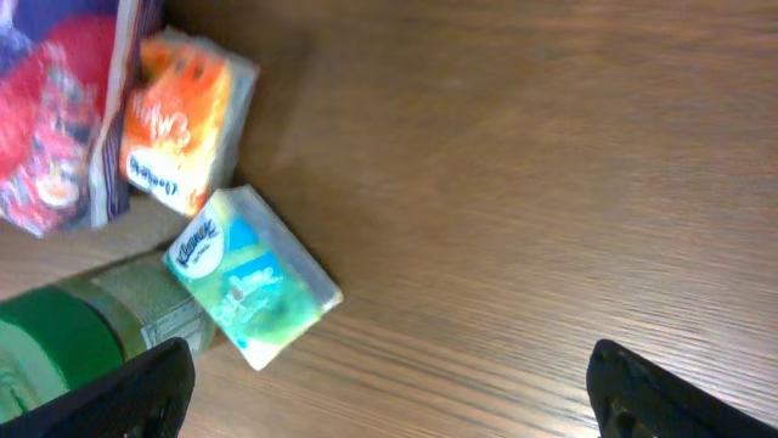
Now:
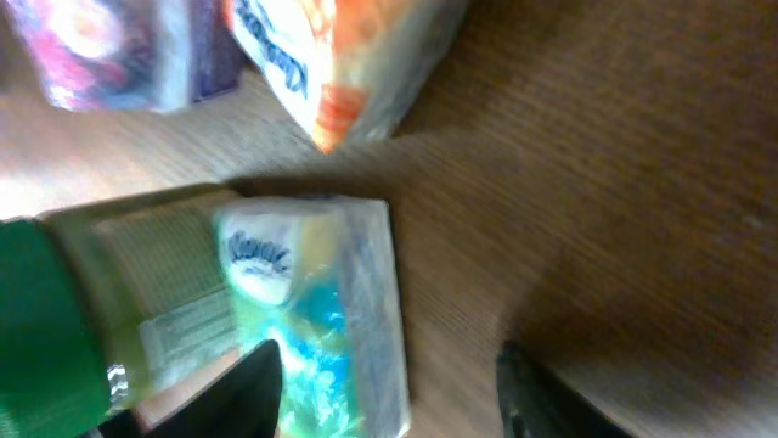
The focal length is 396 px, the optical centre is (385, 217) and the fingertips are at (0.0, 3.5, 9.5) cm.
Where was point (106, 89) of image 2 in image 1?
[66, 221]
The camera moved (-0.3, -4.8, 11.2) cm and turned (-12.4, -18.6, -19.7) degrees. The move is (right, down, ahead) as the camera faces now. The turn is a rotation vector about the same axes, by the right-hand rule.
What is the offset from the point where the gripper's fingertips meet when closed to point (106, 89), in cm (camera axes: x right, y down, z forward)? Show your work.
Same point in image 1: (66, 221)
Lens distortion: small
Without the rotation = (66, 221) rotated by (12.4, 18.6, 19.7) degrees = (256, 67)
Shift in x = 256 − 106 = 150 px
Pixels from centre = 256 − 385 = -129 px
Depth = (focal length × move right − pixels from centre × move ahead) ÷ shift = (396 × (-0.3) − (-129) × 11.2) ÷ 150 = (-118.8 − (-1444.8)) ÷ 150 = 1326 ÷ 150 = 8.8 cm
Right of the camera = (x − centre x) × depth ÷ focal length = (106 − 385) × 8.8 ÷ 396 = -6.2 cm
Down from the camera = (y − centre y) × depth ÷ focal length = (89 − 217) × 8.8 ÷ 396 = -2.8 cm
Offset = (right, down, depth) − fingertips = (-6.2, -2.8, 8.8) − (0.0, 3.5, 9.5) = (-6.2, -6.3, -0.7) cm
Between the fingers? no
